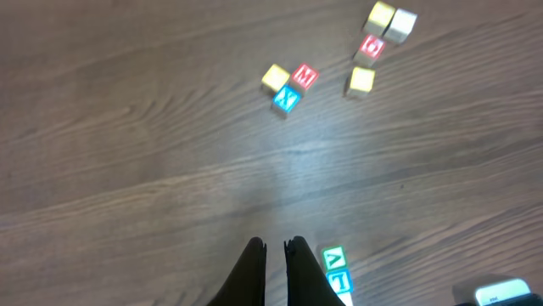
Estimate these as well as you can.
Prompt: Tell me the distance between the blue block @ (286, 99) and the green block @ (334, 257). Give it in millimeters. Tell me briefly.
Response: distance from the blue block @ (286, 99) to the green block @ (334, 257) is roughly 221 mm

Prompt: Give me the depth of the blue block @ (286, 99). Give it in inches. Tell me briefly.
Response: The camera is separated from the blue block @ (286, 99) by 15 in.

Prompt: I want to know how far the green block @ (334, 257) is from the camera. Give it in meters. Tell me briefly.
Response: From the lens, the green block @ (334, 257) is about 0.36 m away.

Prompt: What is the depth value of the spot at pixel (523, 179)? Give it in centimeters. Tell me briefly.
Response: The spot at pixel (523, 179) is at a depth of 40 cm.

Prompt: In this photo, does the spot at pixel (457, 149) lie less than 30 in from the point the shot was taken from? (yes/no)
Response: yes

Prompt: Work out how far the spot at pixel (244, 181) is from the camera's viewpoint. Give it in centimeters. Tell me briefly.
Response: The spot at pixel (244, 181) is at a depth of 40 cm.

